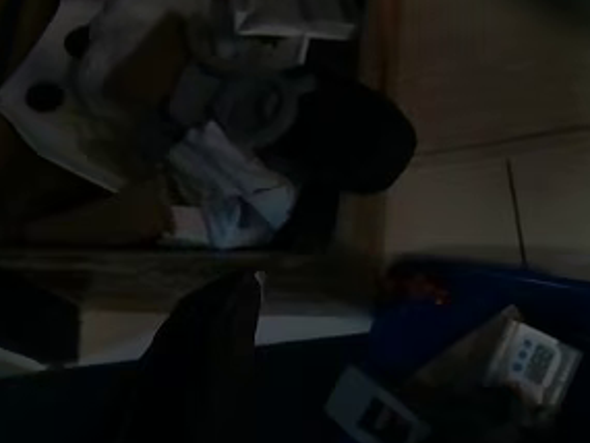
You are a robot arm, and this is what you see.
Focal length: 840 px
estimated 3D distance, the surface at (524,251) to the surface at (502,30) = 23.5 centimeters
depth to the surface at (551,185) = 75.7 centimeters
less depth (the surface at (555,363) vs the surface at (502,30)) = the surface at (555,363)
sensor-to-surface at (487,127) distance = 79.4 centimeters
